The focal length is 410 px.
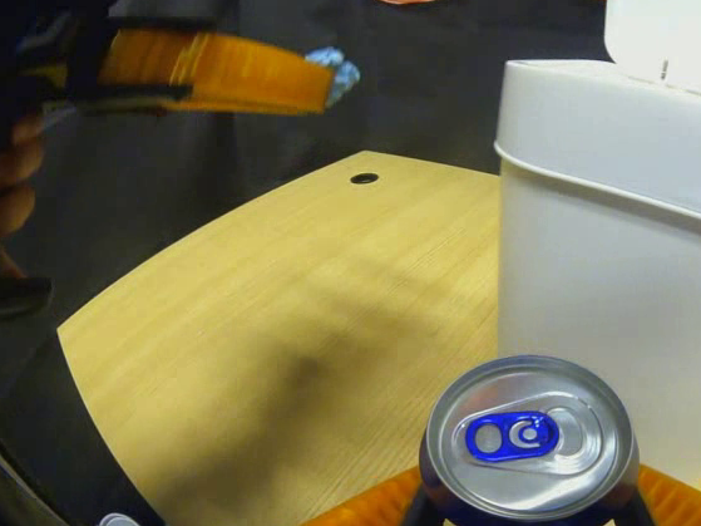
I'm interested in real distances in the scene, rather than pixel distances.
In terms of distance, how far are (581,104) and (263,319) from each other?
427 mm

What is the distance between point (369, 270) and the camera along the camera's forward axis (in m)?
0.516

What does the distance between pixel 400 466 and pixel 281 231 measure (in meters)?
0.468

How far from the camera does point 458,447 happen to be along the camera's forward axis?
94mm

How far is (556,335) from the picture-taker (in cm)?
19.0

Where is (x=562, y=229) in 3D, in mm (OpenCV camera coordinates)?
(88, -18, 152)

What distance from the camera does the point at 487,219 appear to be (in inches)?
22.50

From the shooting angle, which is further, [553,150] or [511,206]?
[511,206]

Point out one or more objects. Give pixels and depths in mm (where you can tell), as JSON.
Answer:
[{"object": "paper", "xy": [337, 69]}, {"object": "pop can", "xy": [528, 445], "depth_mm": 86}, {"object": "table", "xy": [280, 313], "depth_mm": 479}]

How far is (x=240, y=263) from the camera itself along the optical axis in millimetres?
602

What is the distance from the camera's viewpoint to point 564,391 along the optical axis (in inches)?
3.64

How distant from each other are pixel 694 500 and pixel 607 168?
13.4 cm

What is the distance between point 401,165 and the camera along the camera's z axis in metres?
0.815

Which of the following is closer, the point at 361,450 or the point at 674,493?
the point at 674,493

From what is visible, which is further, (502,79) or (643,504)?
(502,79)

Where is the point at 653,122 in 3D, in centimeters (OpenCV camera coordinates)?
(9.4, -5.8, 9.8)

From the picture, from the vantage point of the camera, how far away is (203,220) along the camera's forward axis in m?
0.912

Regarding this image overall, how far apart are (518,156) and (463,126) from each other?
583 millimetres
